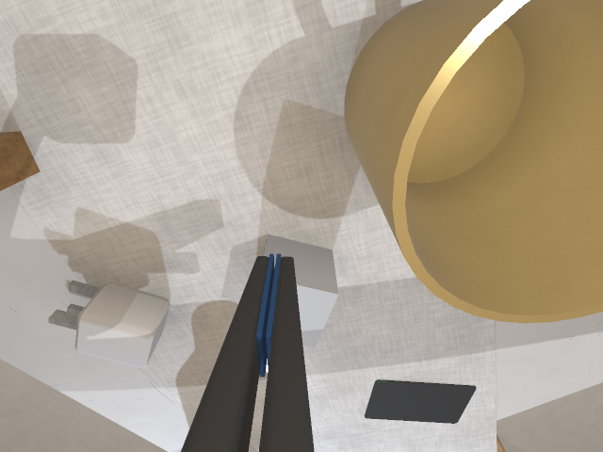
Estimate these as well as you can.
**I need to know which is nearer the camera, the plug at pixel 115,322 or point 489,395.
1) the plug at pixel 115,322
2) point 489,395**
1

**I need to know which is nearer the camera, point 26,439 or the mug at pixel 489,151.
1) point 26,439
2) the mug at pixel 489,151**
2

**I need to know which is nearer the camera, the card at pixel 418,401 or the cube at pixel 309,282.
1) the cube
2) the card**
1

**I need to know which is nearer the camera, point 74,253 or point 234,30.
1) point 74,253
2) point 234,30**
2

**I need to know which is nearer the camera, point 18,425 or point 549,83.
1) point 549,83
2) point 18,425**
1

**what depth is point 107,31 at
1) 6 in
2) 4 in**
1

